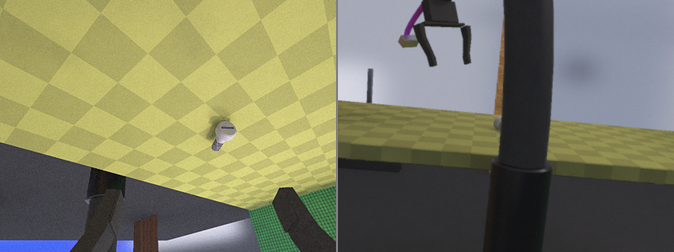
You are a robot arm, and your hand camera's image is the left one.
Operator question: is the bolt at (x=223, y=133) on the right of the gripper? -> Yep
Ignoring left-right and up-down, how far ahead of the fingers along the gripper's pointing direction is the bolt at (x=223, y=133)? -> Approximately 14.5 centimetres
